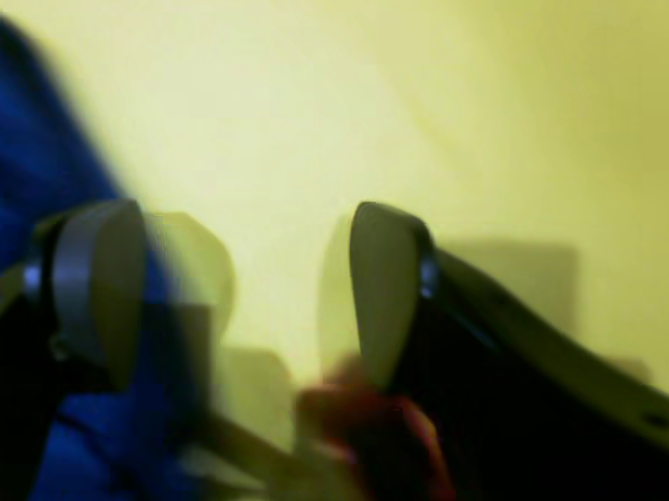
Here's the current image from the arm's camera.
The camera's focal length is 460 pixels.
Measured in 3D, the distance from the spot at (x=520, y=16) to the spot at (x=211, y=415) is 5.0in.
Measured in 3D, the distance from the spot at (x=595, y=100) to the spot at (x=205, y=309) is 4.3in.
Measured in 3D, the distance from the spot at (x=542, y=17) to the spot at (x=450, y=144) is 1.4in.
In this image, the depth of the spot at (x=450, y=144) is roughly 4.7in.
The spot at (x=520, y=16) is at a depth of 4.5in.
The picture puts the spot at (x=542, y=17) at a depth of 4.5in.
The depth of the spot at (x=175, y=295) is 4.7in.
